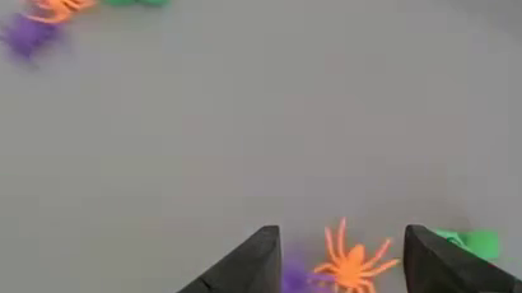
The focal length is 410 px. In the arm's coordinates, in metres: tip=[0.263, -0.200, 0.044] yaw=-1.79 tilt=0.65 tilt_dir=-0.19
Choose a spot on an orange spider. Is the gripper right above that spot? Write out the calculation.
Orange spider: pixel (348, 268)
Where the gripper would land: (334, 264)
Offset right in the image ~ 0.005 m
Offset up in the image ~ -0.002 m
Image right, in the arm's axes = (cos(yaw), sin(yaw)) = (cos(-1.79), sin(-1.79)) = (-0.217, -0.976)
Image up, in the arm's axes = (-sin(yaw), cos(yaw)) = (0.976, -0.217)
Move = offset right * image right + offset up * image up = 0.005 * (-0.217, -0.976) + (-0.002) * (0.976, -0.217) = (-0.003, -0.004) m
Target = tip + move = (0.263, -0.200) + (-0.003, -0.004) = (0.260, -0.204) m
Length of the move = sqrt((-0.003)**2 + (-0.004)**2) = 0.005 m
Lined up (within 0.02 m)? 0.005 < 0.02, so yes
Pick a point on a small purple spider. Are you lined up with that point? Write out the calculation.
Small purple spider: pixel (28, 35)
Where the gripper would land: (334, 264)
Offset right in the image ~ -0.132 m
Offset up in the image ~ 0.096 m
Image right, in the arm's axes = (cos(yaw), sin(yaw)) = (cos(-1.79), sin(-1.79)) = (-0.217, -0.976)
Image up, in the arm's axes = (-sin(yaw), cos(yaw)) = (0.976, -0.217)
Move = offset right * image right + offset up * image up = -0.132 * (-0.217, -0.976) + 0.096 * (0.976, -0.217) = (0.122, 0.108) m
Target = tip + move = (0.263, -0.200) + (0.122, 0.108) = (0.385, -0.092) m
Length of the move = sqrt(0.122**2 + 0.108**2) = 0.163 m
Lined up (within 0.02 m)? 0.163 >= 0.02, so no
